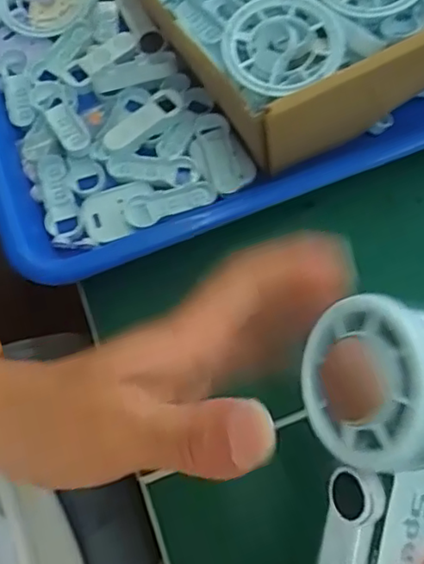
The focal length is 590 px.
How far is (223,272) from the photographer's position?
0.222 metres

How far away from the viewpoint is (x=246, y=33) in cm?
28.3

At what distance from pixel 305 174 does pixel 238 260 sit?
0.333ft

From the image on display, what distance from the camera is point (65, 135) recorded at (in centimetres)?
33.2

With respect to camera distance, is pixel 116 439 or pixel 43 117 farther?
pixel 43 117

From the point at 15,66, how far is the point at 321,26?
0.619ft

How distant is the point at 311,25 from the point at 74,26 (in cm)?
15.9

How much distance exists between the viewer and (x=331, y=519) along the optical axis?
0.731ft

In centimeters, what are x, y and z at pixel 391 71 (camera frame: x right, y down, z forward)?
(8.4, -9.9, 26.8)

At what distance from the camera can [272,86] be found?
27.5 cm

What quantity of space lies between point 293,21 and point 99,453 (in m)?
0.215

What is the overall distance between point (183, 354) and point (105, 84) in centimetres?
19.9

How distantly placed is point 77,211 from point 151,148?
55 millimetres

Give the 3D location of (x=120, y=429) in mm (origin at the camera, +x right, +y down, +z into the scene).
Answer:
(-28, 45, 190)

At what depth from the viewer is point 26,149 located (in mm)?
335

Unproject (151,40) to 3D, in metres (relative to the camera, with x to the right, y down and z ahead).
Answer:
(-0.037, -0.147, 0.353)

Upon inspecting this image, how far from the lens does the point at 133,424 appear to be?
18.9cm

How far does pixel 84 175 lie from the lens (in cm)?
33.6

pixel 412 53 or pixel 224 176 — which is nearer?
pixel 412 53

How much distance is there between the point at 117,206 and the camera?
332 mm

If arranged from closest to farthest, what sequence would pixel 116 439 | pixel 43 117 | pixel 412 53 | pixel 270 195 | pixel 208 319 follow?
pixel 116 439, pixel 208 319, pixel 412 53, pixel 270 195, pixel 43 117

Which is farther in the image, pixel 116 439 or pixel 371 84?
pixel 371 84

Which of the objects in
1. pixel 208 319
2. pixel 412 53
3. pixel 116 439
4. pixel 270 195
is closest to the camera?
pixel 116 439
